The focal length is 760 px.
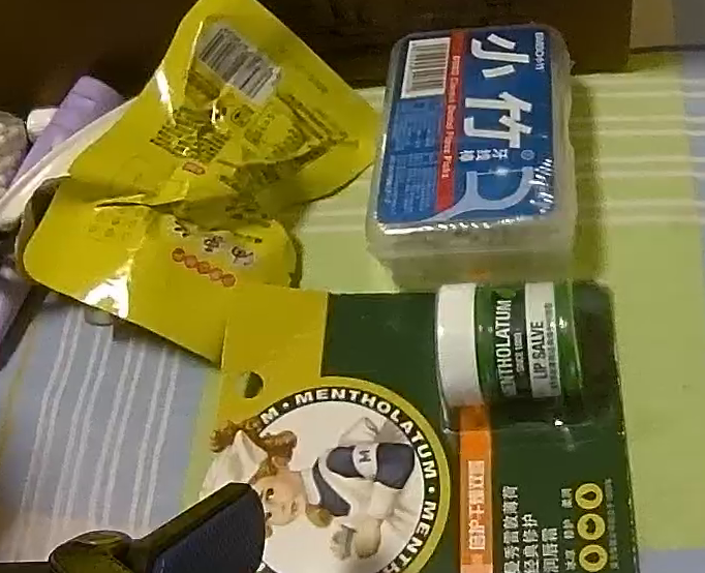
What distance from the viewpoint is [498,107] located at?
20.9cm

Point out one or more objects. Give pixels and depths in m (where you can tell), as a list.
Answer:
- blue-labelled clear case (474,148)
- Mentholatum card (356,500): 0.198 m
- lip salve jar (508,338): 0.187 m

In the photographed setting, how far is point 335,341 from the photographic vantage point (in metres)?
0.22

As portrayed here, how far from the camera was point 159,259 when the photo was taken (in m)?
0.22

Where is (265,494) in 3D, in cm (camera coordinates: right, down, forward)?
(-2.5, 5.6, 20.3)

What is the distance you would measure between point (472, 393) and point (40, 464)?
0.464ft

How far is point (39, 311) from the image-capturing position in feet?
0.85

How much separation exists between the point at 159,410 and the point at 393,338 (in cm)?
7.5

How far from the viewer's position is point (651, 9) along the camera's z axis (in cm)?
25.3

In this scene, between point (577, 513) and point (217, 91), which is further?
point (217, 91)

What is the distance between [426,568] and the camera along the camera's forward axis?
0.18 metres

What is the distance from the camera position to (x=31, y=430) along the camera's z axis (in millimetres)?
238

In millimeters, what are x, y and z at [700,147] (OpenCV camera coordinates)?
(107, -44, 221)

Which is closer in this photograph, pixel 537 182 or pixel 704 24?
pixel 537 182

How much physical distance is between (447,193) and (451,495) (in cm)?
7.8

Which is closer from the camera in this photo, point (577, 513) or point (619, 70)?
point (577, 513)

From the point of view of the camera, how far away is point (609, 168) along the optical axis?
226 millimetres

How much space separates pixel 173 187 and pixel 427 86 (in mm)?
80
